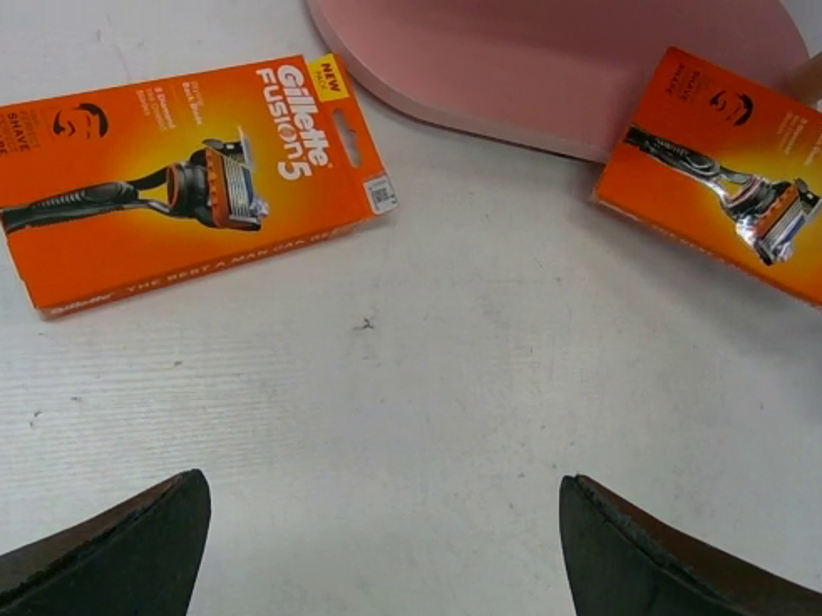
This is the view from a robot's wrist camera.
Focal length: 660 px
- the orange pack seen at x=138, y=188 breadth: 10.2cm
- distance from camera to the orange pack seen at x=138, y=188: 32.9cm
